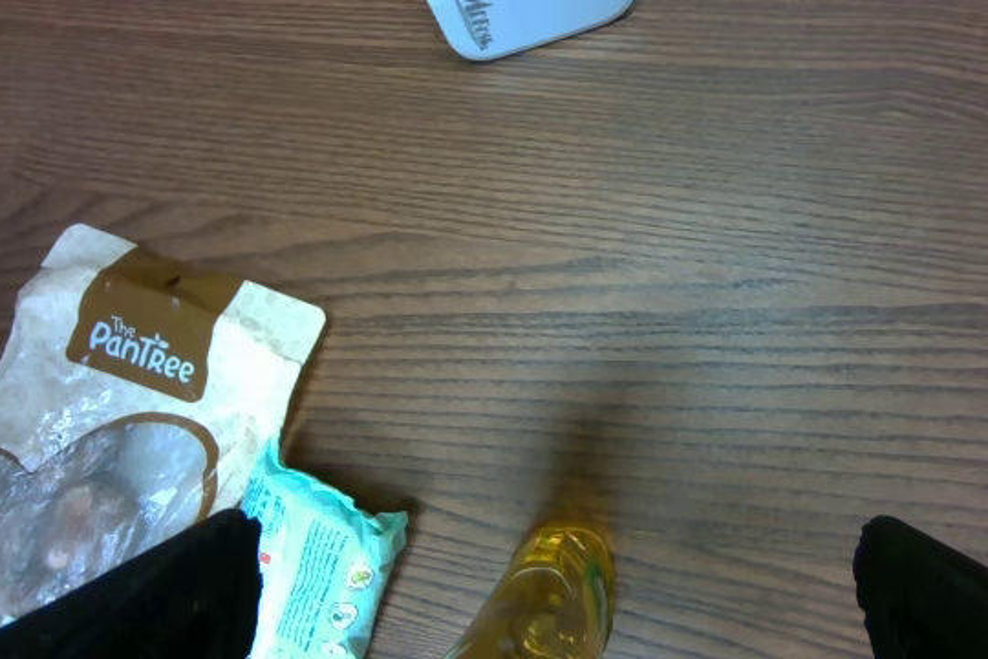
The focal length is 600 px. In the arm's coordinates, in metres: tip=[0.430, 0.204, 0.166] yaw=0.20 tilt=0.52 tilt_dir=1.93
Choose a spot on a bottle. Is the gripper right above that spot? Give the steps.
Bottle: pixel (544, 619)
Going straight down, the gripper lands at: (609, 436)
Gap right in the image ≈ -0.016 m
Gap up in the image ≈ -0.046 m
Image right, in the arm's axes = (cos(yaw), sin(yaw)) = (cos(0.20), sin(0.20)) = (0.980, 0.199)
Image up, in the arm's axes = (-sin(yaw), cos(yaw)) = (-0.199, 0.980)
Move = gap right × image right + gap up × image up = -0.016 × (0.980, 0.199) + (-0.046) × (-0.199, 0.980) = (-0.007, -0.048) m
Target = tip + move = (0.430, 0.204) + (-0.007, -0.048) = (0.423, 0.156) m
Distance to move = √((-0.007)² + (-0.048)²) = 0.049 m
Lined up (within 0.02 m)? 0.049 ≥ 0.02, so no
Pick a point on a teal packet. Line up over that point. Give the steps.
Teal packet: pixel (328, 548)
Going straight down, the gripper lands at: (609, 436)
Gap right in the image ≈ -0.112 m
Gap up in the image ≈ -0.044 m
Image right, in the arm's axes = (cos(yaw), sin(yaw)) = (cos(0.20), sin(0.20)) = (0.980, 0.199)
Image up, in the arm's axes = (-sin(yaw), cos(yaw)) = (-0.199, 0.980)
Move = gap right × image right + gap up × image up = -0.112 × (0.980, 0.199) + (-0.044) × (-0.199, 0.980) = (-0.101, -0.065) m
Target = tip + move = (0.430, 0.204) + (-0.101, -0.065) = (0.329, 0.139) m
Distance to move = √((-0.101)² + (-0.065)²) = 0.120 m
Lined up to begin with (within 0.02 m)? 0.120 ≥ 0.02, so no
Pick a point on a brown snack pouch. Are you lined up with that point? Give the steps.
Brown snack pouch: pixel (158, 350)
Going straight down, the gripper lands at: (609, 436)
Gap right in the image ≈ -0.213 m
Gap up in the image ≈ 0.037 m
Image right, in the arm's axes = (cos(yaw), sin(yaw)) = (cos(0.20), sin(0.20)) = (0.980, 0.199)
Image up, in the arm's axes = (-sin(yaw), cos(yaw)) = (-0.199, 0.980)
Move = gap right × image right + gap up × image up = -0.213 × (0.980, 0.199) + 0.037 × (-0.199, 0.980) = (-0.216, -0.006) m
Target = tip + move = (0.430, 0.204) + (-0.216, -0.006) = (0.214, 0.198) m
Distance to move = √((-0.216)² + (-0.006)²) = 0.216 m
Lined up (within 0.02 m)? 0.216 ≥ 0.02, so no
